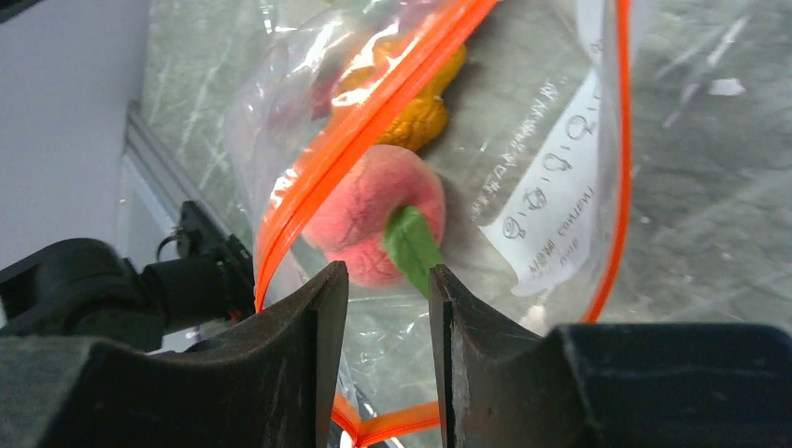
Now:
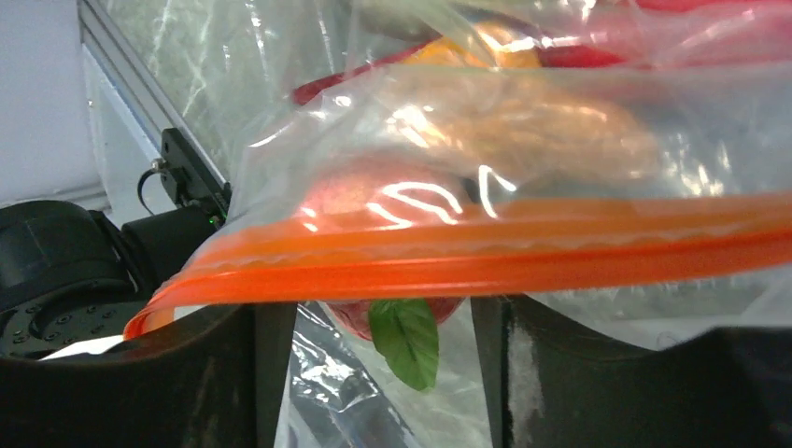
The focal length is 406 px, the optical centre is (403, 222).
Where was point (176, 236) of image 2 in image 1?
[186, 273]
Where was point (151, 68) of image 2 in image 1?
[178, 159]
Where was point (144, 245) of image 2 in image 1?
[161, 279]
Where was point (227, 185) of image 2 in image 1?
[232, 237]
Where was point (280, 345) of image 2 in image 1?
on the gripper
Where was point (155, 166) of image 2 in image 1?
[173, 233]
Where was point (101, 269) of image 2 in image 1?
[126, 285]
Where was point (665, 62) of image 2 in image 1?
[489, 64]
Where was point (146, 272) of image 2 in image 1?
[159, 297]
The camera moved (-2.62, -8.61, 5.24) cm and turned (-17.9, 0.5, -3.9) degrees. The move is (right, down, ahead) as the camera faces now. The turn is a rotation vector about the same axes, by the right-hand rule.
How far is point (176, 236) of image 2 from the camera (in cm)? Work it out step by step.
Match in image 1: (186, 273)
Lens distortion: small
Corrected for the turn = (186, 273) rotated by (17.9, -0.5, 3.9) degrees = (179, 130)
Parallax in y = 130 − 236 = -106 px
Pixels from centre = 130 − 222 = -92 px
Depth = (focal length × move down − pixels from centre × move ahead) ÷ parallax = (406 × (-8.61) − (-92) × 5.24) ÷ (-106) = (-3495.66 − (-482.08)) ÷ (-106) = -3013.58 ÷ (-106) = 28.4 cm
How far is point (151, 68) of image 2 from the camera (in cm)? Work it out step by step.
Match in image 1: (178, 159)
Lens distortion: small
Corrected for the turn = (178, 159) rotated by (17.9, -0.5, 3.9) degrees = (157, -1)
Parallax in y = -1 − 68 = -69 px
Pixels from centre = -1 − 222 = -223 px
Depth = (focal length × move down − pixels from centre × move ahead) ÷ parallax = (406 × (-8.61) − (-223) × 5.24) ÷ (-69) = (-3495.66 − (-1168.52)) ÷ (-69) = -2327.14 ÷ (-69) = 33.7 cm
